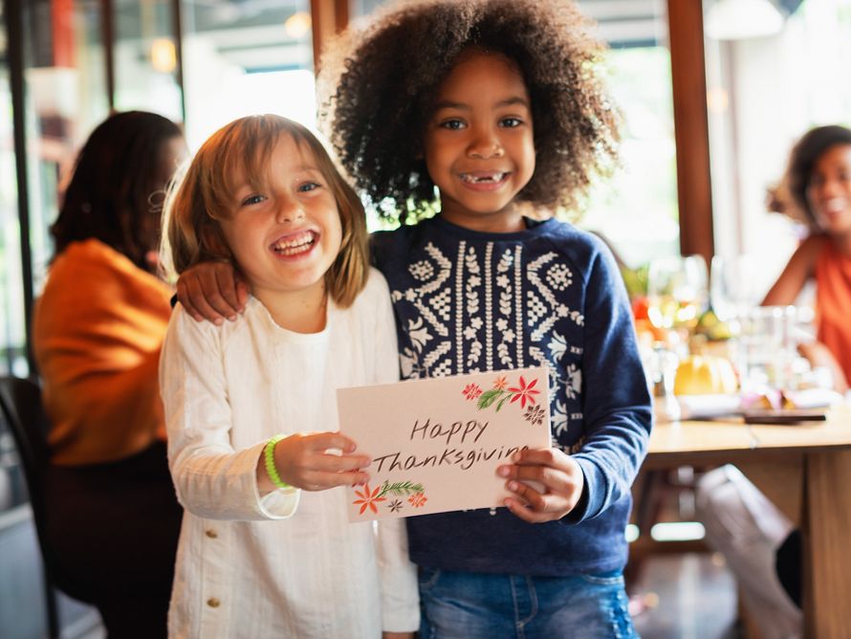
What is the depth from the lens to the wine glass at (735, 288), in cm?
316.4
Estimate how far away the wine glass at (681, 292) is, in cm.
267.0
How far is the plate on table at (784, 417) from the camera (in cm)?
169.8
